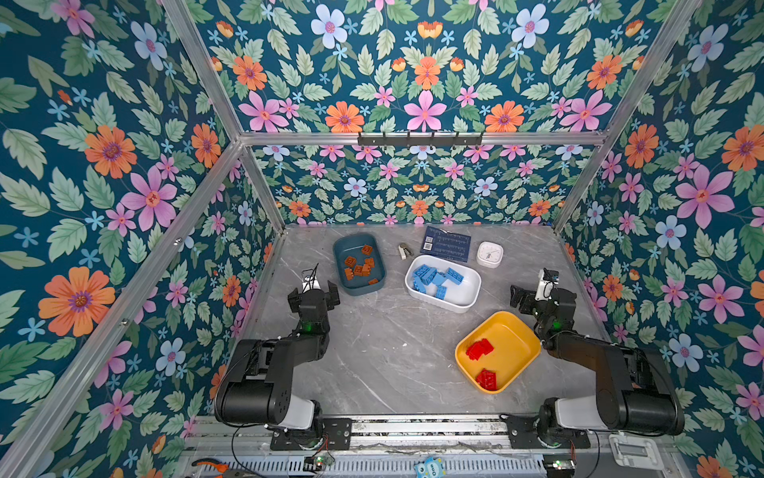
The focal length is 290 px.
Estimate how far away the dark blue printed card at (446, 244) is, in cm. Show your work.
Real span ≈ 18.8 cm
Edge pixels: (423, 239), (470, 248)
Span in pixels = √((470 - 423)² + (248 - 239)²) = 48 px
Distance from the camera = focal length · real span / span in pixels = 290 · 18.8 / 48 = 113.6 cm
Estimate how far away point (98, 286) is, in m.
0.539
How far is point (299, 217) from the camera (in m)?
1.228
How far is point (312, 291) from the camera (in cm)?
74.3
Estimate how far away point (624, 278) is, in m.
0.912
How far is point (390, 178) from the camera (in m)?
1.085
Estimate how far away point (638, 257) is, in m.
0.852
